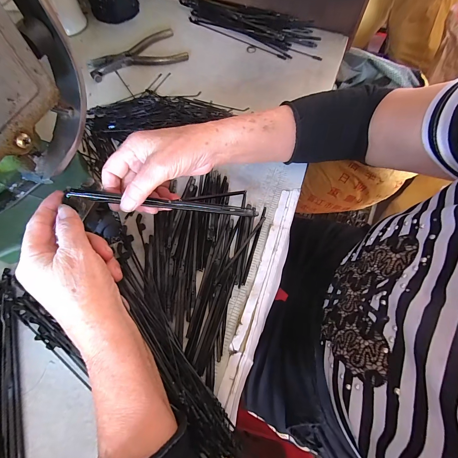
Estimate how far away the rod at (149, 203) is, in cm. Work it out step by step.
Opposite edges: (64, 193), (256, 212)
Real span parallel to the image plane ≈ 19.9 cm
Span in pixels = √((256 - 64)² + (212 - 193)²) = 193 px
Focal length ≈ 250 px
Distance from the camera = focal length × real span / span in pixels = 250 × 19.9 / 193 = 25.8 cm
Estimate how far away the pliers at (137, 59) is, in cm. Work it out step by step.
Opposite edges: (90, 76), (187, 52)
Real span parallel to the image plane ≈ 16.7 cm
Span in pixels = √((187 - 90)² + (76 - 52)²) = 100 px
Distance from the camera = focal length × real span / span in pixels = 250 × 16.7 / 100 = 41.8 cm
